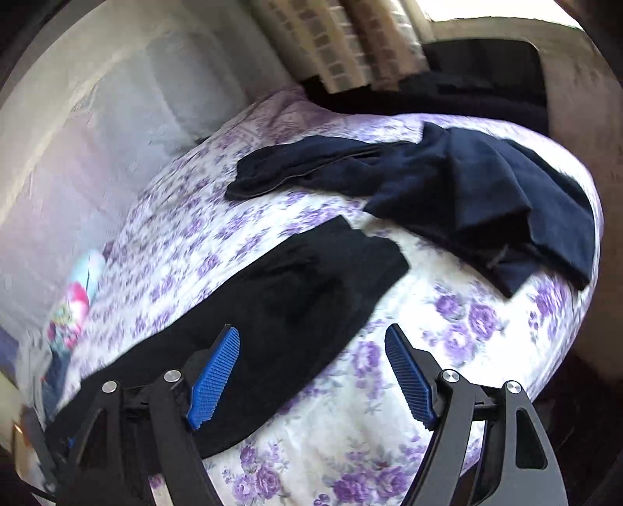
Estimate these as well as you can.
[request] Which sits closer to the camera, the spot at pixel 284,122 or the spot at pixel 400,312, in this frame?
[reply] the spot at pixel 400,312
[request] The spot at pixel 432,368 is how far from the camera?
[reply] about 74 millimeters
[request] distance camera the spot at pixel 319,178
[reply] about 320 millimeters
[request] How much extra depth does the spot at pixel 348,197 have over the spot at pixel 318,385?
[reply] about 140 millimeters
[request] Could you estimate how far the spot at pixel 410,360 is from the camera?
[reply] about 81 millimeters
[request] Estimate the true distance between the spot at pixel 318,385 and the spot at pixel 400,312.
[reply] about 72 millimeters
